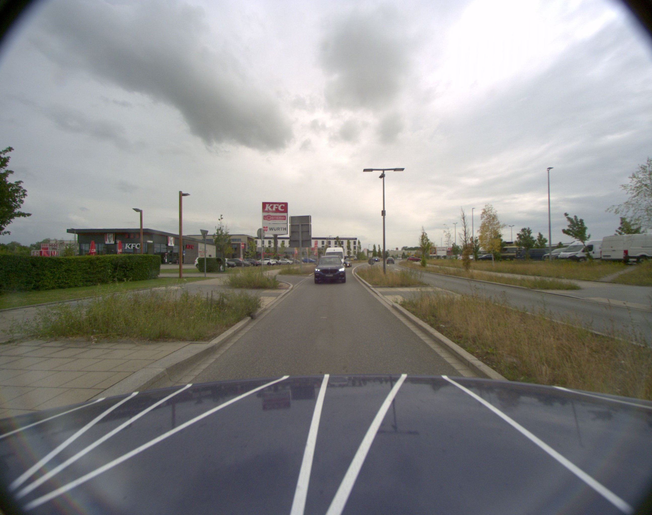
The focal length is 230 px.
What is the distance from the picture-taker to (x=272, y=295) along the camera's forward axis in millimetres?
9752

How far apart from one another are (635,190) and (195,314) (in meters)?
21.7

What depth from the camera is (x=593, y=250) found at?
23.5 m

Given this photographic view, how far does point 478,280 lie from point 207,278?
1854cm

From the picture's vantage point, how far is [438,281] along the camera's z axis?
15.5 metres

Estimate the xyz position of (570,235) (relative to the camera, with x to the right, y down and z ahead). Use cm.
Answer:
(2219, -219, 2092)

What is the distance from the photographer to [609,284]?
1233cm

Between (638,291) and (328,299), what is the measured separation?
14.2 m

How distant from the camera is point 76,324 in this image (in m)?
4.42

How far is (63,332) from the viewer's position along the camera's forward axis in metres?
3.92

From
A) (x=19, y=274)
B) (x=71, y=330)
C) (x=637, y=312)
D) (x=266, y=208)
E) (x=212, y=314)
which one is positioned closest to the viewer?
(x=71, y=330)

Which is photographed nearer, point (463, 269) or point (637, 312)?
point (637, 312)

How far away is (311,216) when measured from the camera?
83.7ft

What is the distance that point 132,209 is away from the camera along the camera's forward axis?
21.4 meters

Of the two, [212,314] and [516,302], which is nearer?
[212,314]

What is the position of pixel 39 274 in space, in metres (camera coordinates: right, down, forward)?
(-11.25, 0.58, 8.95)

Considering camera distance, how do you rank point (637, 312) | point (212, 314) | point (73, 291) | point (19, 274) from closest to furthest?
point (212, 314) → point (637, 312) → point (19, 274) → point (73, 291)

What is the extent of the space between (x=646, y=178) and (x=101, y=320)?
2422cm

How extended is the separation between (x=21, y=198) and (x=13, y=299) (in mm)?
3505

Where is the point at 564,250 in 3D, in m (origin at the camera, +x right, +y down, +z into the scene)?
(26.34, -1.06, 25.39)

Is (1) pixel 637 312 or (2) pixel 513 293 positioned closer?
(1) pixel 637 312

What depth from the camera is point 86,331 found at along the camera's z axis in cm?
436

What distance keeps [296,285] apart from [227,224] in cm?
1438
